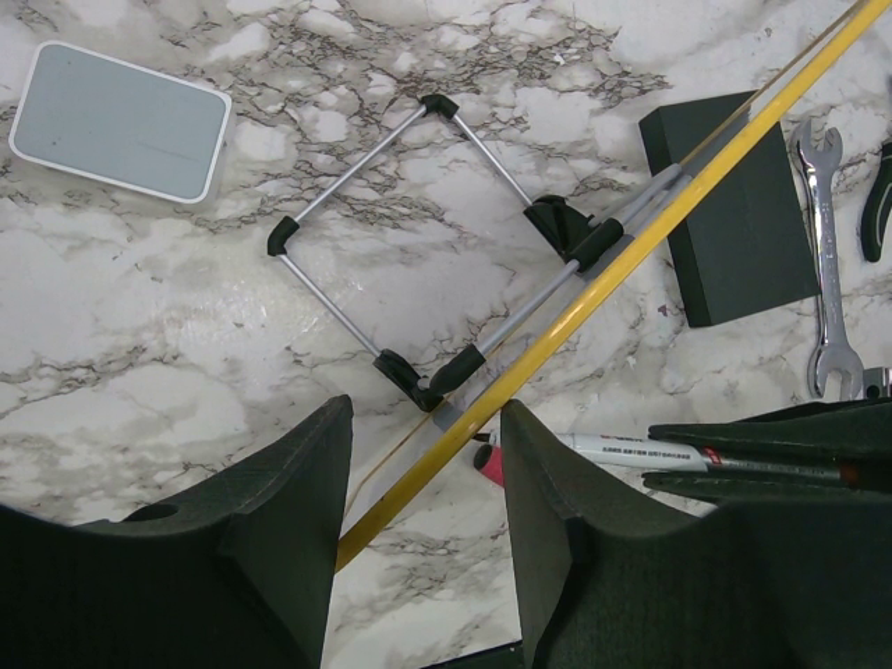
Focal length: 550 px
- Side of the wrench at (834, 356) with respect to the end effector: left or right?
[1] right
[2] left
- [1]
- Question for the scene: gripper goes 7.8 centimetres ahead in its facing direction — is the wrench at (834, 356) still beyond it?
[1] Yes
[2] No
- [1]
